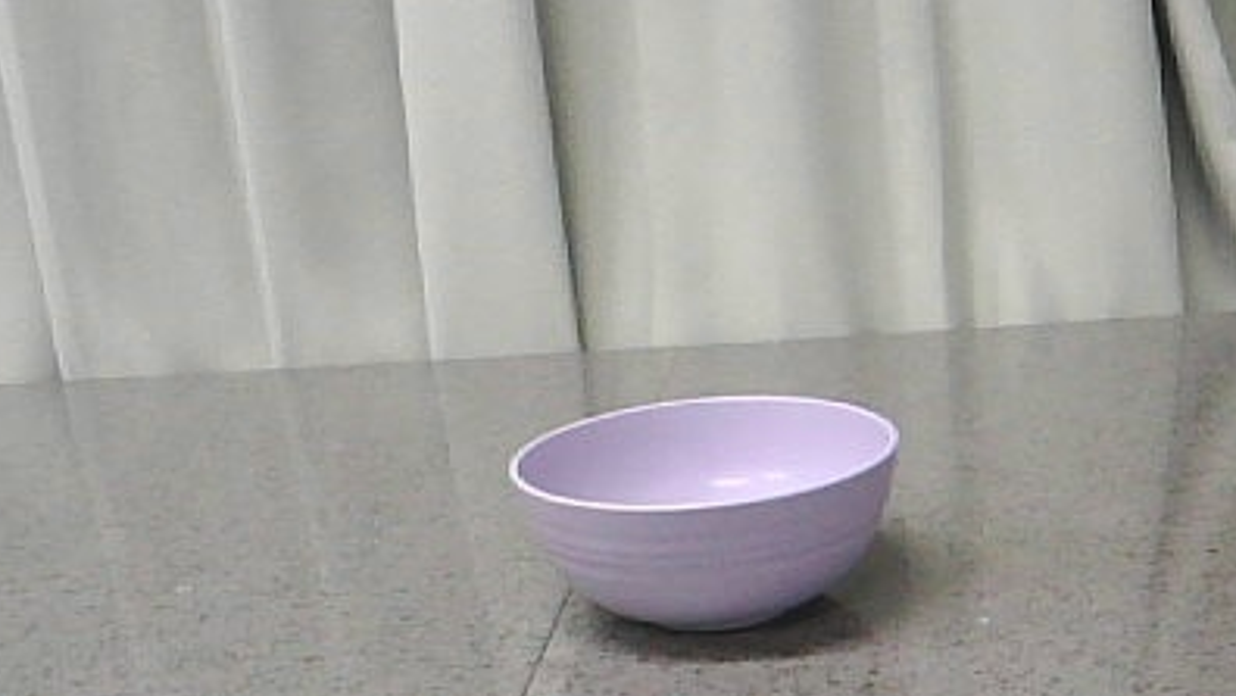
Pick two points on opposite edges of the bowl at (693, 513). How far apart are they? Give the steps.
Real size ≈ 11.6 cm
Endpoints: (525, 513), (881, 513)
Size in the image = 881 - 525 = 356 px
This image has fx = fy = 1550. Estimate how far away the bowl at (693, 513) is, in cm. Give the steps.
Depth = focal length · real size / size in the image = 1550 · 11.6 / 356 = 50.5 cm
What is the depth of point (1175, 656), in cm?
49.0
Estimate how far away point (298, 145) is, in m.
0.949
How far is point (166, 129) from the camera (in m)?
0.956
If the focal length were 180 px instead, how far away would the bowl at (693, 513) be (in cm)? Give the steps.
Depth = focal length · real size / size in the image = 180 · 11.6 / 356 = 5.9 cm
